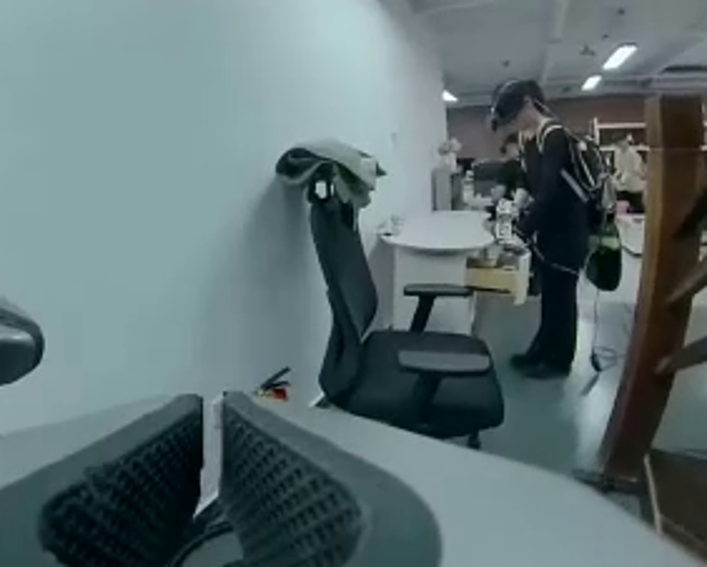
### What depth would a depth sensor at the camera report for the surface at (96, 206)?
69 cm

### For this image, determine the depth of the surface at (134, 252).
80 cm

### quick check: the surface at (520, 450) or the surface at (1, 169) closer to cam?
The surface at (1, 169)

### From where this photo was taken, how far away is the surface at (277, 201)?
130 cm

